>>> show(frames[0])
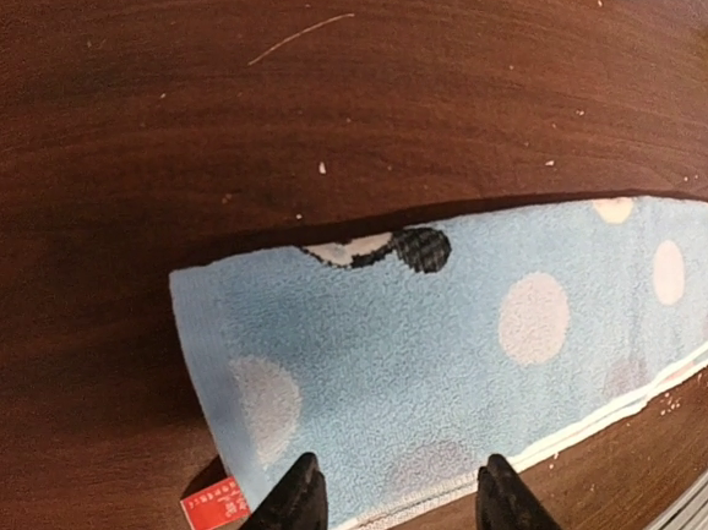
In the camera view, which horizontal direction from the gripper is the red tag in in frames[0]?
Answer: Left.
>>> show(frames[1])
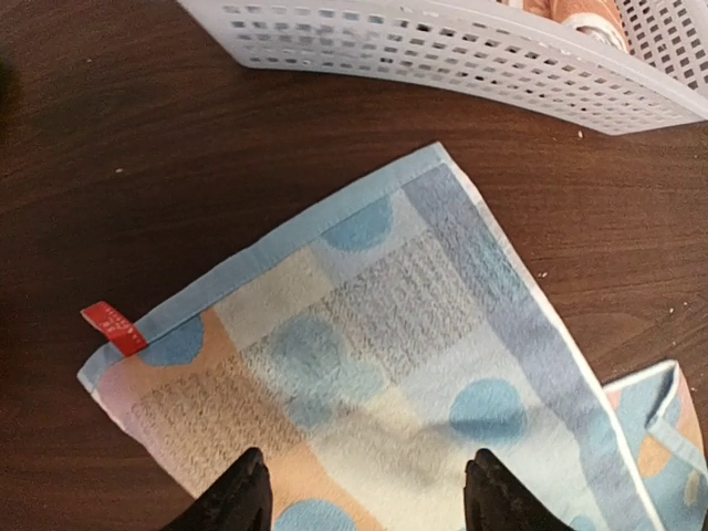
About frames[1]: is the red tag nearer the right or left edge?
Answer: Left.
